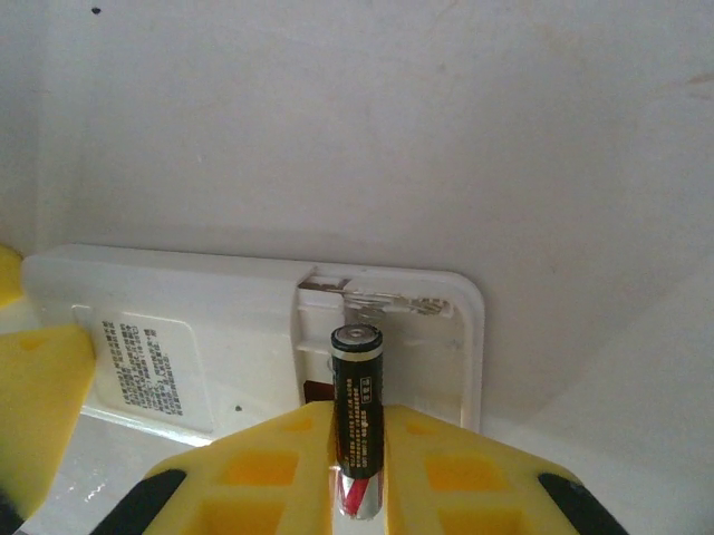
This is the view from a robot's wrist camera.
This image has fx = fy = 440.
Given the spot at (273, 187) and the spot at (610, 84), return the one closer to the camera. the spot at (610, 84)
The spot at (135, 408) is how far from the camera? 0.119m
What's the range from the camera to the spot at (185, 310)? 0.098m
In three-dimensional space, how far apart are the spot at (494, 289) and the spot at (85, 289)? 0.097m
